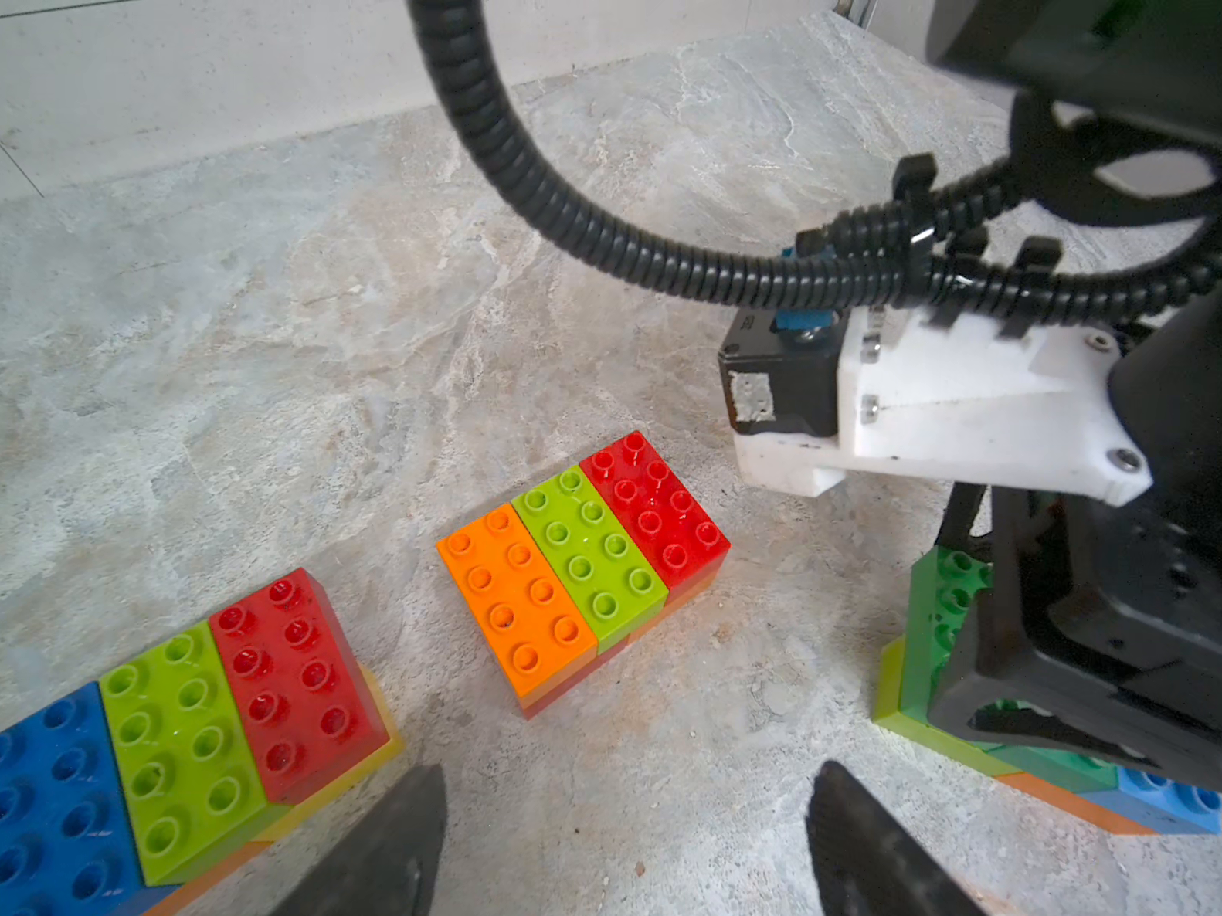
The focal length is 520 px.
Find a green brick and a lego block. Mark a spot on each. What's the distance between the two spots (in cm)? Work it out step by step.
Green brick: at (187, 770), depth: about 15.1 cm
Lego block: at (614, 587), depth: about 18.8 cm
Difference in the image plane: about 13.1 cm
Depth difference = 18.8 - 15.1 = 3.7 cm
Distance = sqrt(difference in the image plane^2 + depth difference^2) = sqrt(13.1^2 + 3.7^2) = 13.6 cm
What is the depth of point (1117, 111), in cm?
7.8
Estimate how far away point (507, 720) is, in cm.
19.8
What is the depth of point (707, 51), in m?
0.503
